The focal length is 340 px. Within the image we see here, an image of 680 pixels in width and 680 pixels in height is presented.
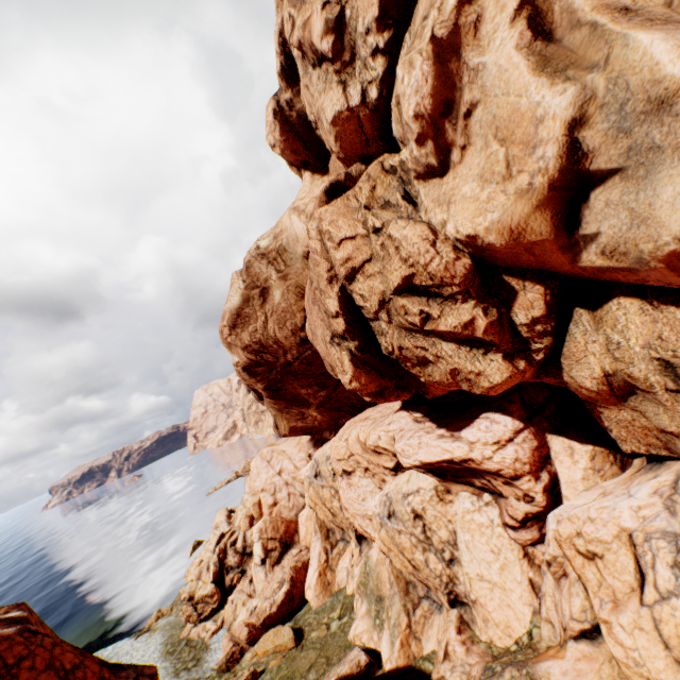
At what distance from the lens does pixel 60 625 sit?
43.1 meters

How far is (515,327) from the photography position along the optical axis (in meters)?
9.30

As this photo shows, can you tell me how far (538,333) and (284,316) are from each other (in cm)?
1577

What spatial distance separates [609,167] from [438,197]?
142 inches

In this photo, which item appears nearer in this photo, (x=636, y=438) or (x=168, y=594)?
(x=636, y=438)

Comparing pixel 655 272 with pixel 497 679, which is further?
pixel 497 679

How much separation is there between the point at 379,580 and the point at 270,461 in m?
19.0

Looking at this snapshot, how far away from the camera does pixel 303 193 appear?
19734 mm

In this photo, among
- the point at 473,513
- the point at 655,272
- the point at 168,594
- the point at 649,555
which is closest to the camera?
the point at 655,272

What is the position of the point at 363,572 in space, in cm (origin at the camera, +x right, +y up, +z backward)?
(148, -1440, -2109)

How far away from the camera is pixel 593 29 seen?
5828 millimetres

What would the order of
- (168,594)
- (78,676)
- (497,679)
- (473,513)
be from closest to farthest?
(78,676), (497,679), (473,513), (168,594)

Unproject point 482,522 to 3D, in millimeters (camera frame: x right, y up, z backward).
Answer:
(6334, -8077, -15070)

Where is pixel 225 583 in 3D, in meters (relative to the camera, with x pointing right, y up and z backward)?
(-10.80, -23.06, -32.16)

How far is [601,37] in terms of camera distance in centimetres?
565

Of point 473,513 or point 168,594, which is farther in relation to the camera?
point 168,594

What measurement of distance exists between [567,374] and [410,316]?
468 cm

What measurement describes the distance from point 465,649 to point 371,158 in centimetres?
2123

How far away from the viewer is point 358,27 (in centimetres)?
1152

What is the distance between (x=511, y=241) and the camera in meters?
7.41

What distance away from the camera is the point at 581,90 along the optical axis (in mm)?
5879

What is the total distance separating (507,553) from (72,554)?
96716 millimetres

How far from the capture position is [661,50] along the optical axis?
15.3ft
